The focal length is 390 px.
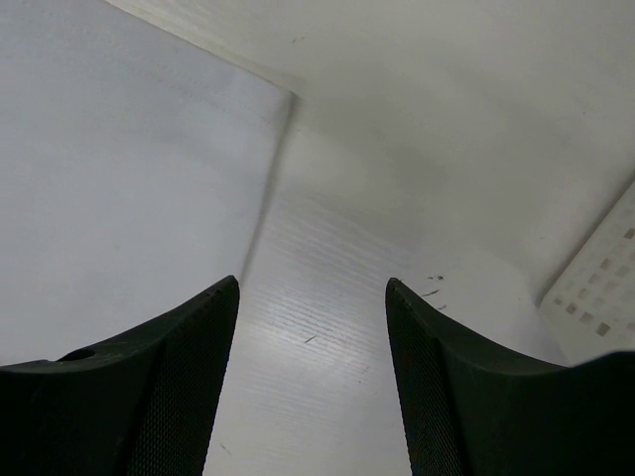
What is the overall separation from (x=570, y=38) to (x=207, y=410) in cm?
24.6

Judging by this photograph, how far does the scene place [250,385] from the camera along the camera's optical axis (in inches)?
9.56

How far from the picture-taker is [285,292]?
0.225 meters

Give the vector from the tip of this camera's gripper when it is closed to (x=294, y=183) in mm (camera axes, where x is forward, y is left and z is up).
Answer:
(56, 11, 46)

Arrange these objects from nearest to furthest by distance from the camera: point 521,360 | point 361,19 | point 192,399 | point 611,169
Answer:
point 521,360
point 192,399
point 361,19
point 611,169

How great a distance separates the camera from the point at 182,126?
18.5 cm

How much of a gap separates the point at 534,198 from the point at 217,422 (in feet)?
0.798

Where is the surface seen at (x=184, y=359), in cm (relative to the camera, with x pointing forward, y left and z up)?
(9.2, 3.4, -2.9)

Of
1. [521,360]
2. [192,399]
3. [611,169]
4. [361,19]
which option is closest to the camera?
[521,360]

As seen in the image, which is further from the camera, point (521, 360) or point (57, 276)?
point (57, 276)

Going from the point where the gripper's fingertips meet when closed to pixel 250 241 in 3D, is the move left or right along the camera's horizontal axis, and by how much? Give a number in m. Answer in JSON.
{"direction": "left", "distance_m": 0.035}

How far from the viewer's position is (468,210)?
0.230 metres

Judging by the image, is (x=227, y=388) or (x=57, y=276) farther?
(x=227, y=388)

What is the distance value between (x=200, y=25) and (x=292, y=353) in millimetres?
184

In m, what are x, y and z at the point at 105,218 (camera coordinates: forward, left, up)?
(0.192, 0.110, 0.008)

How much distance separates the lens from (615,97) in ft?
0.731

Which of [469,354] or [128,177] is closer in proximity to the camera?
[469,354]

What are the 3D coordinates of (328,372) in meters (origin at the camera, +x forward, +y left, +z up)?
(0.251, -0.002, -0.089)

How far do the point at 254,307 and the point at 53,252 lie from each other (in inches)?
4.18

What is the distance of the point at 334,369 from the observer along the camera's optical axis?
251 millimetres

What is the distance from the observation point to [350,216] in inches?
8.55

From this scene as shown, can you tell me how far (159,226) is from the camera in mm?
199

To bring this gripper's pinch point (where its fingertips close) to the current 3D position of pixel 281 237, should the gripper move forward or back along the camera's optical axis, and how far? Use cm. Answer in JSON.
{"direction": "forward", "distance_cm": 6.4}

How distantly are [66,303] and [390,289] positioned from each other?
0.174 meters

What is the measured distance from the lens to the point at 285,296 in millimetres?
226

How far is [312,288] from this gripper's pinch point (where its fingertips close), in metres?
0.079

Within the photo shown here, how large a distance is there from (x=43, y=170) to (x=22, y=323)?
85 mm
